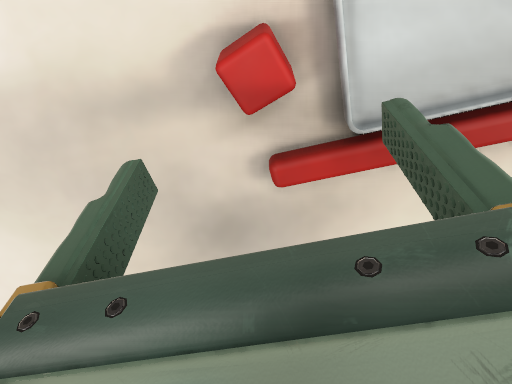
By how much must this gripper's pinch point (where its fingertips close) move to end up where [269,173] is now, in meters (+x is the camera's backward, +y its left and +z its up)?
(-0.081, -0.008, -0.006)

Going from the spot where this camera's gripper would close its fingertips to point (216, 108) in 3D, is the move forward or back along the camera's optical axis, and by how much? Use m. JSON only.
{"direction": "forward", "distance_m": 0.052}

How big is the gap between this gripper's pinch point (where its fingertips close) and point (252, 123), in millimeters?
63

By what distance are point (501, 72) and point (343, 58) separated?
3.81 inches

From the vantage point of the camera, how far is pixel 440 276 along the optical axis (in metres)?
0.05

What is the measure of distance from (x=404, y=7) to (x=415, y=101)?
0.178 ft

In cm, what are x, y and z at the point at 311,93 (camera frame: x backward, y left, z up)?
(-19.8, -3.4, 6.0)

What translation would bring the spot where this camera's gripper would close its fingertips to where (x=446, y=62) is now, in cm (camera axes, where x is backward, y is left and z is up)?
(-3.3, -10.7, 5.4)

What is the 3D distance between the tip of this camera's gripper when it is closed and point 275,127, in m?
0.07

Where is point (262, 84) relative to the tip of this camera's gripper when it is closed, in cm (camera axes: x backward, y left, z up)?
(-1.1, -0.2, 3.4)

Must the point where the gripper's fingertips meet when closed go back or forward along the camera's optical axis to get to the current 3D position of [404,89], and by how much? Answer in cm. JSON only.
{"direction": "forward", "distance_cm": 4.2}

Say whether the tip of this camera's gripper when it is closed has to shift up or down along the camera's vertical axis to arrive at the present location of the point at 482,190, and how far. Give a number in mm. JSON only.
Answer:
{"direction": "down", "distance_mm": 19}

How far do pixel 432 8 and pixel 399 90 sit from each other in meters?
0.04

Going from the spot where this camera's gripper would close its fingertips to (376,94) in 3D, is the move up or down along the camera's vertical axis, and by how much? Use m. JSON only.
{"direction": "up", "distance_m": 0.039}

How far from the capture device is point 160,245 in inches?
10.91

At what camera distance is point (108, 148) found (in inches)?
8.69

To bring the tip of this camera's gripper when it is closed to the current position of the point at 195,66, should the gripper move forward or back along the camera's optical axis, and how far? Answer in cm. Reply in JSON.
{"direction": "forward", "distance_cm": 3.7}

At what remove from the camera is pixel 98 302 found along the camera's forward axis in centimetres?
6.8

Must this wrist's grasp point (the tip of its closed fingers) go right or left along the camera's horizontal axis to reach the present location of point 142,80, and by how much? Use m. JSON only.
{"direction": "left", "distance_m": 0.070}

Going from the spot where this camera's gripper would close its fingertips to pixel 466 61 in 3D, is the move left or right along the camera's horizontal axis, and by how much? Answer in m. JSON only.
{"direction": "right", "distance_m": 0.118}
